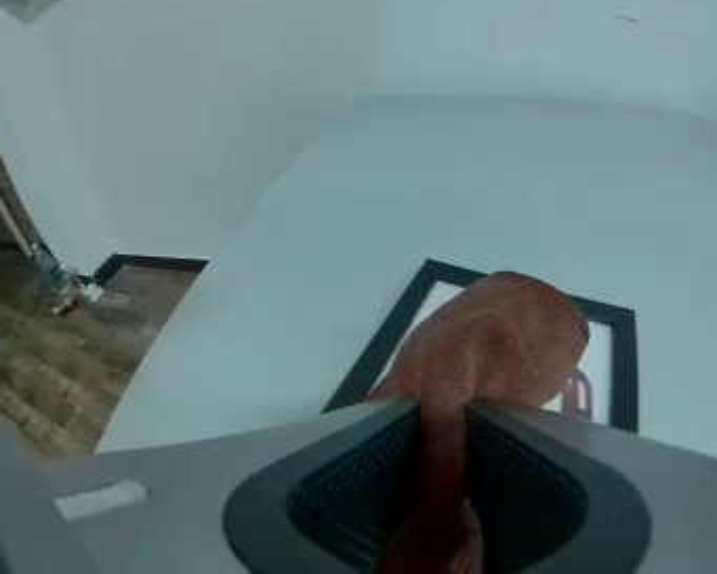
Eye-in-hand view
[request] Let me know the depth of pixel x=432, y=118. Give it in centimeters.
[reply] around 51.5 cm
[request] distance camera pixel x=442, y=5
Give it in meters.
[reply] around 0.557 m
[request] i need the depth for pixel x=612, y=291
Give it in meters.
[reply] around 0.177 m
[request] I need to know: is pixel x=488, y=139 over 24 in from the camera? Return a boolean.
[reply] false
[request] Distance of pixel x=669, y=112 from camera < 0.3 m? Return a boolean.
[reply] false
